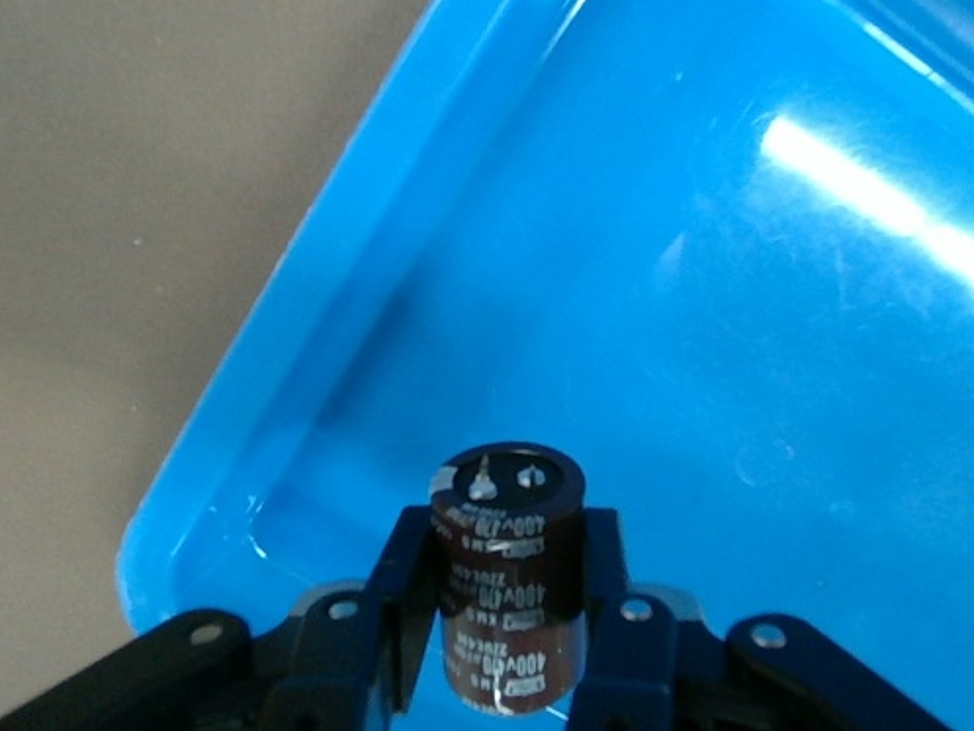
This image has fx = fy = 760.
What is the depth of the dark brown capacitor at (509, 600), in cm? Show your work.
True span ≈ 5.0 cm
Opposite edges: (507, 442), (511, 714)
Span in pixels = √((511 − 507)² + (714 − 442)²) = 272 px
Depth = focal length × true span ÷ span in pixels = 760 × 5.0 ÷ 272 = 14.0 cm
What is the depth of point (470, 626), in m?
0.137
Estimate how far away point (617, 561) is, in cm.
13.7
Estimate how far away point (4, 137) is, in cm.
19.2
